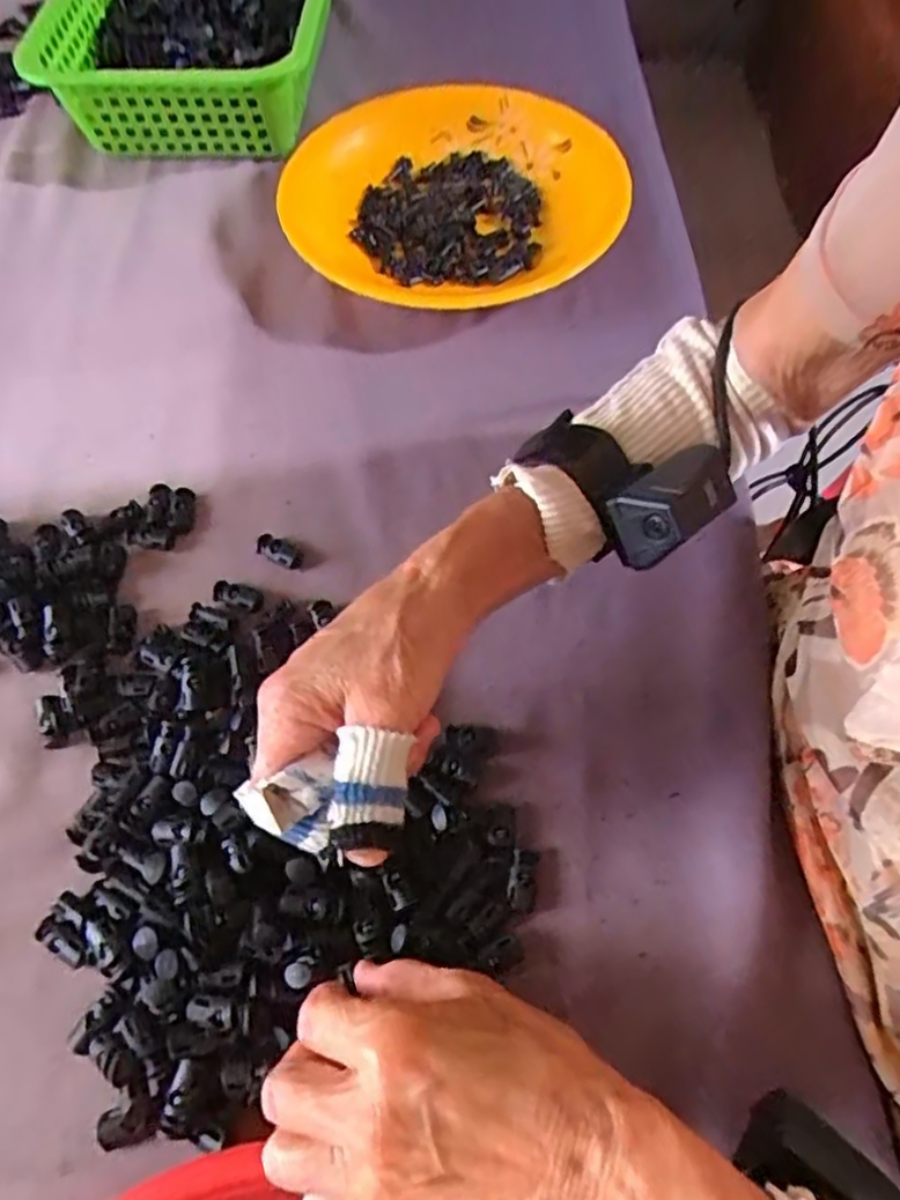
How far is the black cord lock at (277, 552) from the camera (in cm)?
42.9
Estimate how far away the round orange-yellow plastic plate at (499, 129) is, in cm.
55.5
